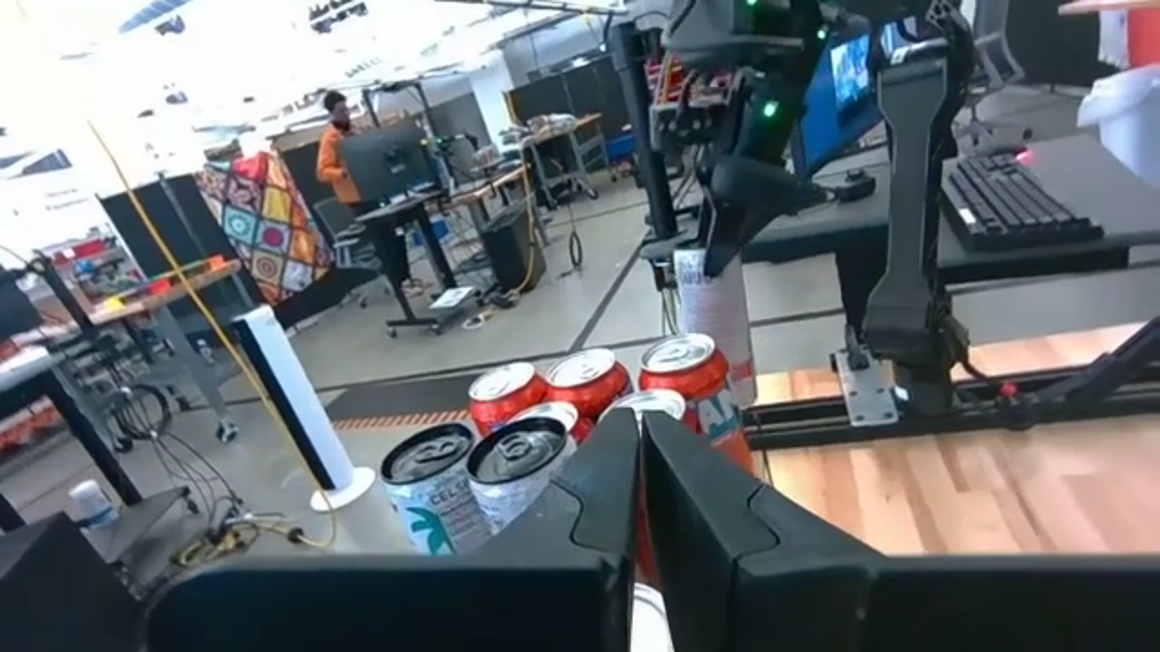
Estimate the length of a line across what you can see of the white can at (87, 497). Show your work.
Real span ≈ 23.0 cm
Edges: (80, 482), (102, 526)
Span in pixels = √((102 - 80)² + (526 - 482)²) = 49 px
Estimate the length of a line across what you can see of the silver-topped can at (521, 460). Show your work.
Real span ≈ 5.7 cm
Edges: (475, 498), (564, 427)
Span in pixels = √((564 - 475)² + (498 - 427)²) = 114 px
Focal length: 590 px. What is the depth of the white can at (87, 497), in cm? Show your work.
Depth = focal length · real span / span in pixels = 590 · 23.0 / 49 = 276.9 cm
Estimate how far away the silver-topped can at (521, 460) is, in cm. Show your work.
Depth = focal length · real span / span in pixels = 590 · 5.7 / 114 = 29.5 cm
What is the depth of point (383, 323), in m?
4.861
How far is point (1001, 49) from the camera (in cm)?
403.9
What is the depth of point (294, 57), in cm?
494.3
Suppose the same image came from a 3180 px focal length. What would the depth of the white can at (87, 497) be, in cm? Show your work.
Depth = focal length · real span / span in pixels = 3180 · 23.0 / 49 = 1492.7 cm
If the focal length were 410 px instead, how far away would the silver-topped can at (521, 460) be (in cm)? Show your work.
Depth = focal length · real span / span in pixels = 410 · 5.7 / 114 = 20.5 cm
